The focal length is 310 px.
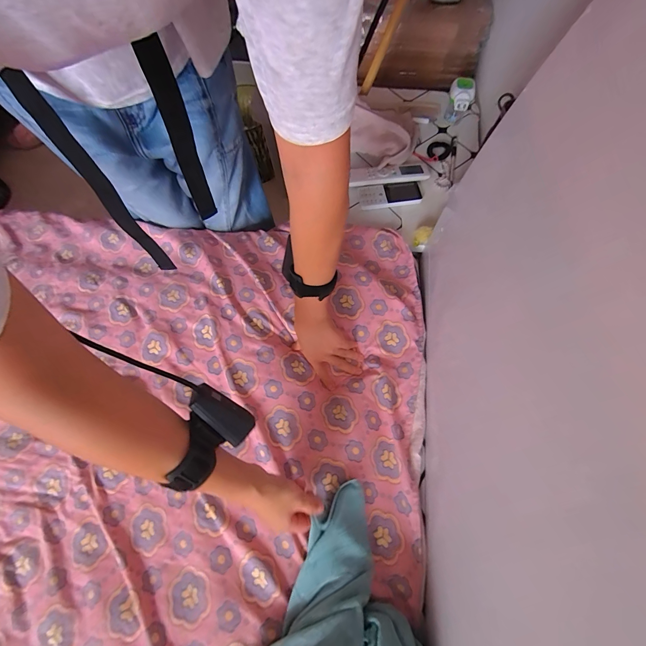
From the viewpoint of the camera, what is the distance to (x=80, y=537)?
1.510 ft

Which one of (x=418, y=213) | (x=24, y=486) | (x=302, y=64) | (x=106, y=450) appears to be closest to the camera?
(x=302, y=64)

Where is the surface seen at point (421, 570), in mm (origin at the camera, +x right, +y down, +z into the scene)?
(136, 341, 435)

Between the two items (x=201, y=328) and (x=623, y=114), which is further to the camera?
(x=201, y=328)

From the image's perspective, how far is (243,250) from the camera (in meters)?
0.632

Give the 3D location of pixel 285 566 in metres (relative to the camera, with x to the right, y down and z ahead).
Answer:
(-0.052, 0.334, 0.432)

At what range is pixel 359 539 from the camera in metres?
0.418

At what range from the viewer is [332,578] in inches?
15.59

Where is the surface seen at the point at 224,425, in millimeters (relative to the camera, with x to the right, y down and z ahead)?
(-99, 103, 317)

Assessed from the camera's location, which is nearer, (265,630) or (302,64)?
(302,64)

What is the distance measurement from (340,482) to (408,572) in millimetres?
148

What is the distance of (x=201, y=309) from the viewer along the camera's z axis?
577mm

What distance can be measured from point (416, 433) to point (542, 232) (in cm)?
34.4

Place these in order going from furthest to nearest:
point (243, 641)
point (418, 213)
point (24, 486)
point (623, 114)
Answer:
point (418, 213) > point (24, 486) > point (243, 641) > point (623, 114)

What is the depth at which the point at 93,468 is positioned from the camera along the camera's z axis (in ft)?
1.623

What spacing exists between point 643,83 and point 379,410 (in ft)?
1.519

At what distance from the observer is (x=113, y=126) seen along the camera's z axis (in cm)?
45.7

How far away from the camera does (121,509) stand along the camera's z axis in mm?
470

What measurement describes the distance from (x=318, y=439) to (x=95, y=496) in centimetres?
34.6

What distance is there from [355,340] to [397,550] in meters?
0.315

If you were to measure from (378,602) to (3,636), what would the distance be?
50.1cm

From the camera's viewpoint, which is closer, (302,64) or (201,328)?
(302,64)

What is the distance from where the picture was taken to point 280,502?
1.182ft
